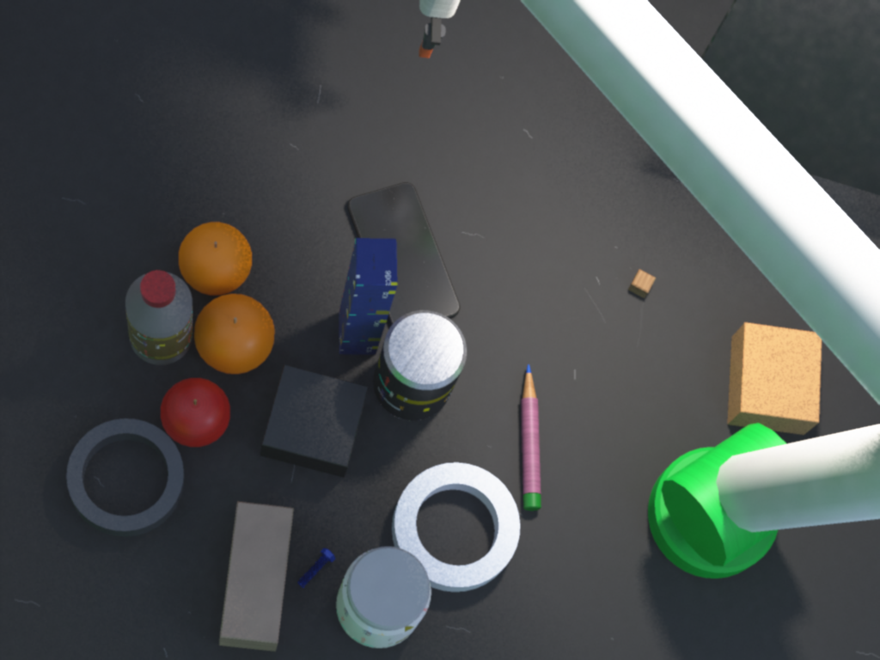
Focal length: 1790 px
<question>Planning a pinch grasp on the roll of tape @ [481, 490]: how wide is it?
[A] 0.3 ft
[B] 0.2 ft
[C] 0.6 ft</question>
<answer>[A]</answer>
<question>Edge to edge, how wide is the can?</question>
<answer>0.2 ft</answer>
